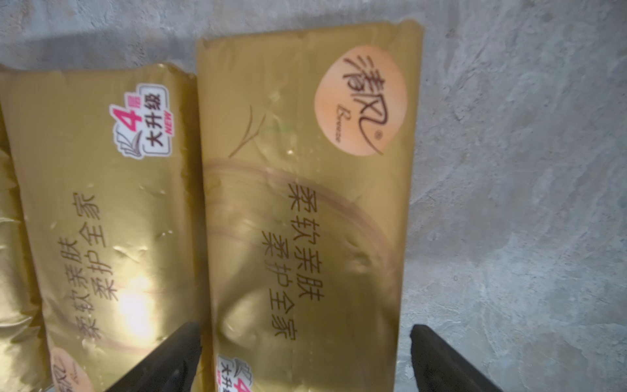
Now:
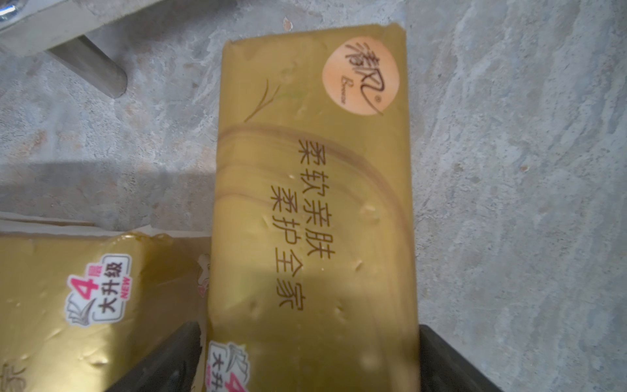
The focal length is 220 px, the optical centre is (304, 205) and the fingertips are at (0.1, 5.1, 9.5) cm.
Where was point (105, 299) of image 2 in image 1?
[151, 132]
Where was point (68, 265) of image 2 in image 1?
[105, 100]
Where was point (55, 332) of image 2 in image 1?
[112, 162]
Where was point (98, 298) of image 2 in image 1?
[144, 130]
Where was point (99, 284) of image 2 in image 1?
[142, 116]
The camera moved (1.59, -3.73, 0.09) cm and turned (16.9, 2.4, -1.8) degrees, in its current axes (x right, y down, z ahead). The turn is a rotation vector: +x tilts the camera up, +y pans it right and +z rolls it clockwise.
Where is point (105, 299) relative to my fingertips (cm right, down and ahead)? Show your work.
In image 1: (151, 132)
Lens distortion: small, but non-square pixels can throw off triangulation
Depth by eye ~ 8.6 cm
Right of the camera ~ -7.8 cm
Down from the camera ~ 3.4 cm
From the fingertips = (right, down, depth) - fingertips = (-7.8, 3.4, 8.6) - (0.1, 5.1, 9.5) = (-7.9, -1.7, -0.9) cm
Between the fingers? no
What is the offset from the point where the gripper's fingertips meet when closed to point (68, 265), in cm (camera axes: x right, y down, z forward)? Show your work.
In image 1: (105, 100)
Lens distortion: small, but non-square pixels can throw off triangulation
Depth by eye ~ 8.6 cm
Right of the camera ~ -9.3 cm
Down from the camera ~ 2.1 cm
From the fingertips = (right, down, depth) - fingertips = (-9.3, 2.1, 8.6) - (0.1, 5.1, 9.5) = (-9.4, -3.0, -0.9) cm
Between the fingers? no
